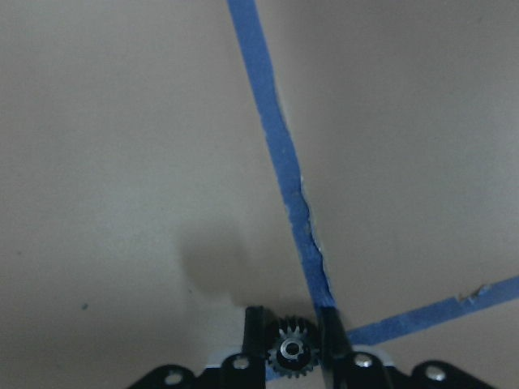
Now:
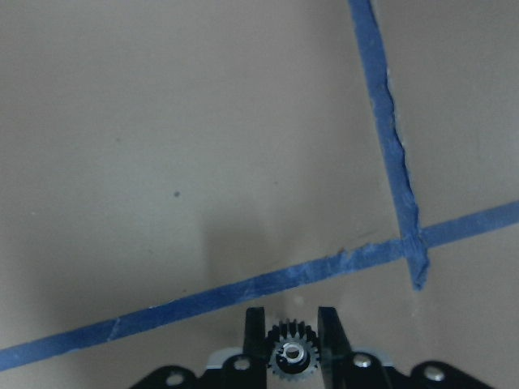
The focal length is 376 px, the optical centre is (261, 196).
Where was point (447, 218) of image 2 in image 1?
[369, 321]
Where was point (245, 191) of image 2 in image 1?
[159, 300]
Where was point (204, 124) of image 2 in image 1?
[114, 233]
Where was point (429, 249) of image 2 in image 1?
hidden
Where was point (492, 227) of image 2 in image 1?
[415, 328]
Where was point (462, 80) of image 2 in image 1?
[376, 186]
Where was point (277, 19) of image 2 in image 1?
[187, 129]
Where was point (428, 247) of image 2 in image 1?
hidden
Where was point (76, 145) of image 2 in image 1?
out of view
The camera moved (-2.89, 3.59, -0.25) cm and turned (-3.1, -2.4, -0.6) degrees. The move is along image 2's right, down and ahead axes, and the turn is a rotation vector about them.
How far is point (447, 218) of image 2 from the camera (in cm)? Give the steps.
Match in image 1: (369, 321)
Lens distortion: small
With the camera's turn undone = (369, 321) rotated by (3.1, 2.4, 0.6) degrees = (383, 301)
Disparity in y = 301 − 218 = 83 px
Pixels from centre = 301 − 196 = 105 px
Depth = (focal length × move down − pixels from centre × move ahead) ÷ disparity = (376 × 3.59 − 105 × (-0.25)) ÷ 83 = (1349.84 − (-26.25)) ÷ 83 = 1376.09 ÷ 83 = 16.6 cm
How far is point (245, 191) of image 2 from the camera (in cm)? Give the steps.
Match in image 1: (159, 300)
Lens distortion: small
With the camera's turn undone = (159, 300) rotated by (3.1, 2.4, 0.6) degrees = (176, 276)
Disparity in y = 276 − 191 = 85 px
Pixels from centre = 276 − 196 = 80 px
Depth = (focal length × move down − pixels from centre × move ahead) ÷ disparity = (376 × 3.59 − 80 × (-0.25)) ÷ 85 = (1349.84 − (-20)) ÷ 85 = 1369.84 ÷ 85 = 16.1 cm
